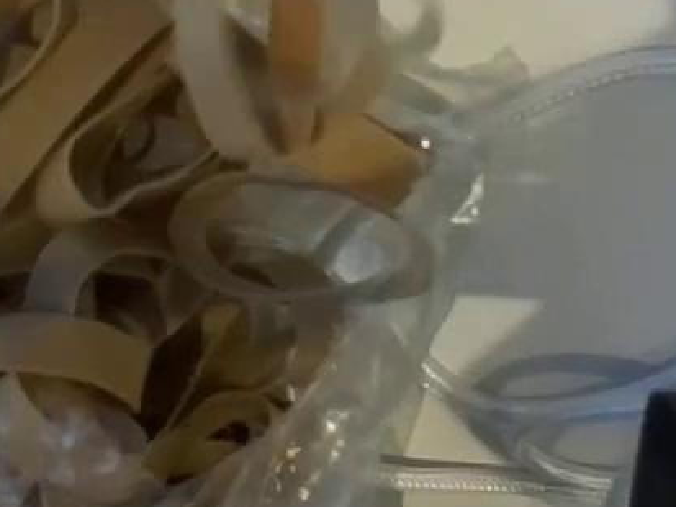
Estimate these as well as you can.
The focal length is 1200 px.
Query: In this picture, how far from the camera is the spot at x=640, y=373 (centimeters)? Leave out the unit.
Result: 33.6
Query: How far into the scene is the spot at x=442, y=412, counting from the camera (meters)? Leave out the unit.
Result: 0.343
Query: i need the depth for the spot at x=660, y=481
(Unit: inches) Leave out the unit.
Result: 6.6
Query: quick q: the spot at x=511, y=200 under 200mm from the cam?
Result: no
